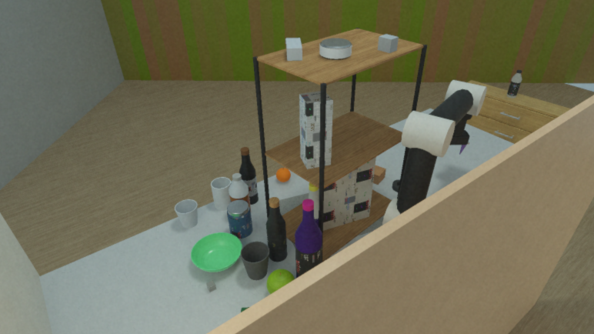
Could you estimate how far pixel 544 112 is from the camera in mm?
2303

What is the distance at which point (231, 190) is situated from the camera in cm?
130.5

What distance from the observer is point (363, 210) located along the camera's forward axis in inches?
52.49

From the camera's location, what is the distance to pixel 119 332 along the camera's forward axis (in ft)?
3.356

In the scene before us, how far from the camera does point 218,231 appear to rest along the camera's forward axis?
133.1 cm

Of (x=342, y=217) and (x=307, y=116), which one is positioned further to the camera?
(x=342, y=217)

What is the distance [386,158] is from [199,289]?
0.980m

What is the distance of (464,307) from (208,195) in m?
2.143

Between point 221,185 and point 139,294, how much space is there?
1.558ft

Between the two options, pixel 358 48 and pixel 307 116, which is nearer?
pixel 307 116

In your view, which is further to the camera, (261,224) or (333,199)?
(261,224)

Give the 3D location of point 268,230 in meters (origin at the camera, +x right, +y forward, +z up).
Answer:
(-0.087, 1.145, -0.192)

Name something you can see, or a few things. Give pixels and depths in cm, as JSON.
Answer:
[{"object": "can", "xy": [335, 48], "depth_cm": 96.4}, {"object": "bottle", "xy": [308, 241], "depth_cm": 101.4}, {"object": "mug", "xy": [221, 193], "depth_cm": 137.6}]

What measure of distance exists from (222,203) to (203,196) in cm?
150.4

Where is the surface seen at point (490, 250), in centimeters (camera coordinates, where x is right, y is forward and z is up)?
(49.4, 94.4, -21.3)

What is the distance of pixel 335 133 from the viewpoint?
4.164 feet

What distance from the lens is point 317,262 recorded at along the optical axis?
1.068 metres

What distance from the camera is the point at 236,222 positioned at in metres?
1.250
